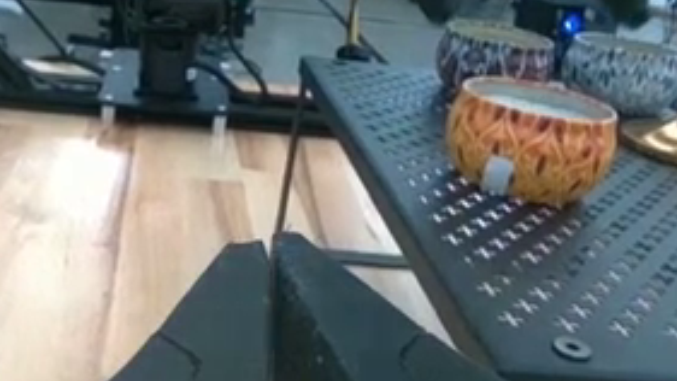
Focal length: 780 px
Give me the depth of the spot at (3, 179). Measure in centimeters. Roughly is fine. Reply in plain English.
The distance between the lens and the spot at (3, 179) is 56 centimeters.

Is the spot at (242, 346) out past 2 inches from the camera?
Yes.

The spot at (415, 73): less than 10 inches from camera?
No.

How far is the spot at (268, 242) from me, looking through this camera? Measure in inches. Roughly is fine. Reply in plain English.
The spot at (268, 242) appears at a camera distance of 22 inches.

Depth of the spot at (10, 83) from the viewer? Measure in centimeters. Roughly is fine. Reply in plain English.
The spot at (10, 83) has a depth from the camera of 72 centimeters.

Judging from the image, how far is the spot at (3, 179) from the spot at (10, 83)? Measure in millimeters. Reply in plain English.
Going straight from the spot at (3, 179) to the spot at (10, 83) covers 196 millimeters.

